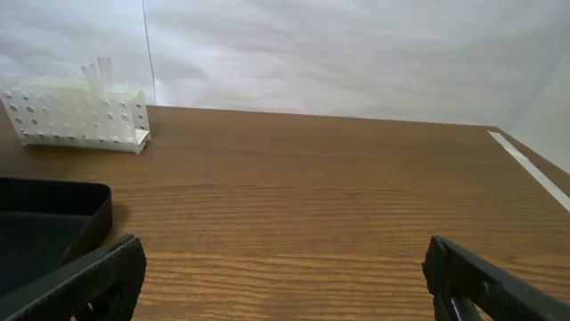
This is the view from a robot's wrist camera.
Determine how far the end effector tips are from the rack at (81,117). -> About 44.4cm from the rack at (81,117).
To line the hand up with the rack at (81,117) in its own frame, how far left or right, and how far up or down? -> Shift 29.9cm left and 6.6cm down.
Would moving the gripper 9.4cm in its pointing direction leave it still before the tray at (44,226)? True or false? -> true
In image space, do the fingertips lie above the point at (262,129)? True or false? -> False.
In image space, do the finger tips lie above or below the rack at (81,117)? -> In the image, the finger tips are below the rack at (81,117).
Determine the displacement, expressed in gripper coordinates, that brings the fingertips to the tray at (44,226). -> Move the gripper 26.6cm left, 13.9cm down and 16.9cm forward.
